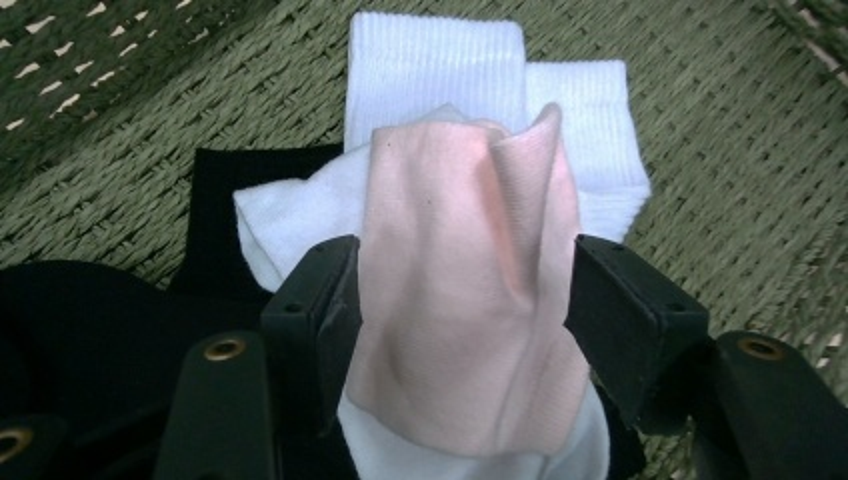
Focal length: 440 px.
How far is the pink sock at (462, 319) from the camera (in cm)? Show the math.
Real size ≈ 8.0 cm
Opposite edges: (451, 123), (471, 454)
Size in pixels = sqrt((471 - 451)^2 + (454 - 123)^2) = 332 px
Depth = focal length * real size / size in pixels = 440 * 8.0 / 332 = 10.6 cm
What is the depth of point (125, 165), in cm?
15.6
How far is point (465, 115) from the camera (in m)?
0.17
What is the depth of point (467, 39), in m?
0.17
